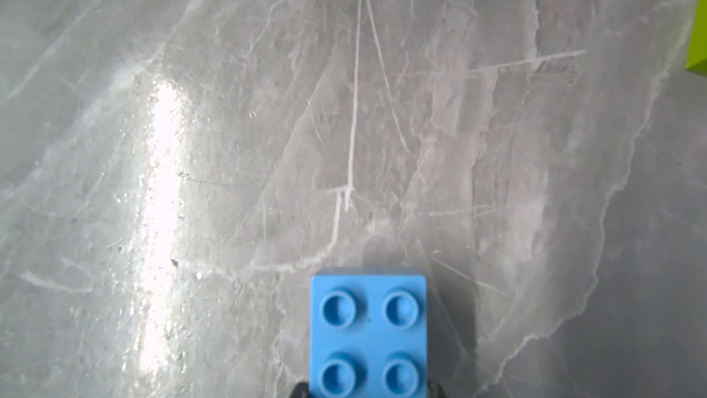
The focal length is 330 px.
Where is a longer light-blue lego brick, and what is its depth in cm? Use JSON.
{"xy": [366, 309], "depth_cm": 8.5}
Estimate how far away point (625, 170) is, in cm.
13.7
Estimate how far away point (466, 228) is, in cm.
13.2
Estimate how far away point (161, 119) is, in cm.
12.9
